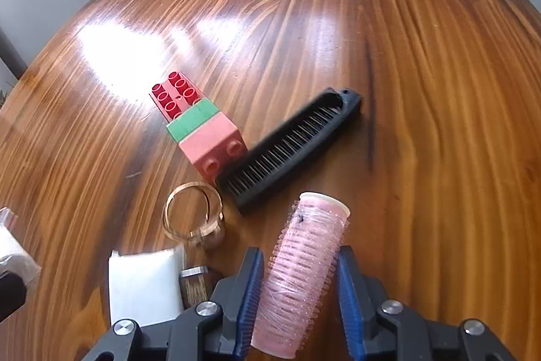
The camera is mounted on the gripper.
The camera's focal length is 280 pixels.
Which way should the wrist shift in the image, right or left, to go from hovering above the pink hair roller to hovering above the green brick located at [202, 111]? Left
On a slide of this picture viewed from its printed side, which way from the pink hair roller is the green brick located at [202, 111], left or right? Left
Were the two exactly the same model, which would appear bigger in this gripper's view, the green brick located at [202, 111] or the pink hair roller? The pink hair roller
